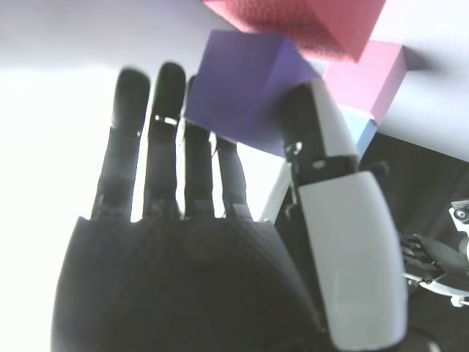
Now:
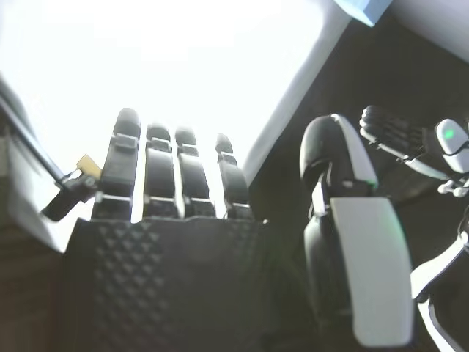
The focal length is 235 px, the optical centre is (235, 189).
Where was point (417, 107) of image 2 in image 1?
[396, 196]
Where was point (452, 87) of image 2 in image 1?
[423, 173]
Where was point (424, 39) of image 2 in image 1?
[382, 135]
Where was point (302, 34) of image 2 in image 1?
[271, 158]
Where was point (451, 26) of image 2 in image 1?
[411, 129]
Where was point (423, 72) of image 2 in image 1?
[391, 164]
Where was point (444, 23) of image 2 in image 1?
[404, 127]
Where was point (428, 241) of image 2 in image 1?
[455, 332]
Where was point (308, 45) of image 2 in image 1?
[278, 164]
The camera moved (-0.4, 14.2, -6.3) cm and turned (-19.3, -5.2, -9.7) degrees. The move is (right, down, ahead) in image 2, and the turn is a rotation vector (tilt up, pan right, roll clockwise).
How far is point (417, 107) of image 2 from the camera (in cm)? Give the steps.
Match in image 1: (396, 196)
Lens distortion: too large to triangulate
Depth by eye ≈ 70.7 cm
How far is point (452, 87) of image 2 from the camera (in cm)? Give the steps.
Match in image 1: (423, 173)
Lens distortion: too large to triangulate
Depth by eye ≈ 64.9 cm
